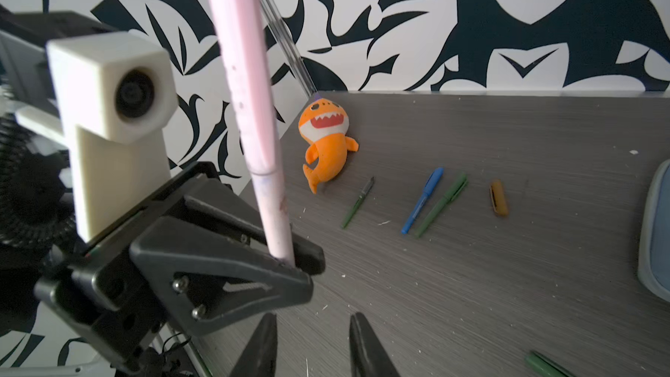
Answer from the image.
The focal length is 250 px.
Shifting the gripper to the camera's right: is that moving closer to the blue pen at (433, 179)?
yes
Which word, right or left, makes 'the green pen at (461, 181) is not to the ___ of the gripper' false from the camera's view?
right
